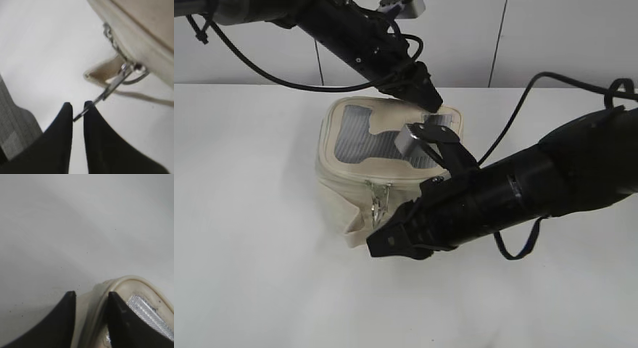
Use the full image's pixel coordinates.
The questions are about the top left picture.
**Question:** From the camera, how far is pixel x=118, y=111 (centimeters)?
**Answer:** about 17.3 centimeters

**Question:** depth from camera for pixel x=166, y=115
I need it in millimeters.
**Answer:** about 151 millimeters

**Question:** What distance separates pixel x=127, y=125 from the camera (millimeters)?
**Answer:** about 165 millimeters

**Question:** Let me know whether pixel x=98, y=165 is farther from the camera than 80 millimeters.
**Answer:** no

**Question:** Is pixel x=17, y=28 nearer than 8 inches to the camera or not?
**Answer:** no

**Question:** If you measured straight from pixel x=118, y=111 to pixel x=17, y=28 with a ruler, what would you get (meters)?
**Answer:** about 0.243 meters

